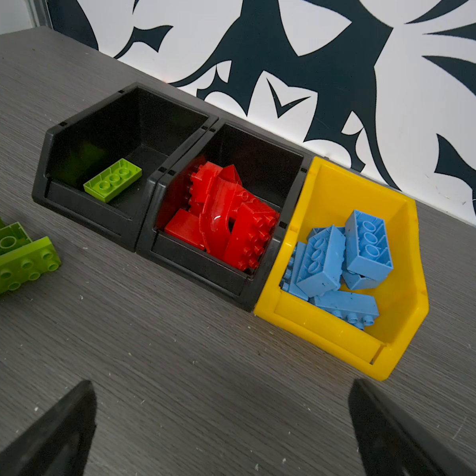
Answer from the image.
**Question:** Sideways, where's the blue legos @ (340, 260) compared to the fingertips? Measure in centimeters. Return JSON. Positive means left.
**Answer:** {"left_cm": -9}

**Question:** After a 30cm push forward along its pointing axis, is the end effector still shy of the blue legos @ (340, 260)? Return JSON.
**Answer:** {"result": false}

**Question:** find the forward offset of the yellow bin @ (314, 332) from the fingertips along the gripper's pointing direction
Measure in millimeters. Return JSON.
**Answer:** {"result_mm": 103}

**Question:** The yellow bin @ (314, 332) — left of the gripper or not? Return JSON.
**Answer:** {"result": false}

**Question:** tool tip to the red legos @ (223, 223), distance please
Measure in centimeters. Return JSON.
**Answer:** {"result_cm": 17}

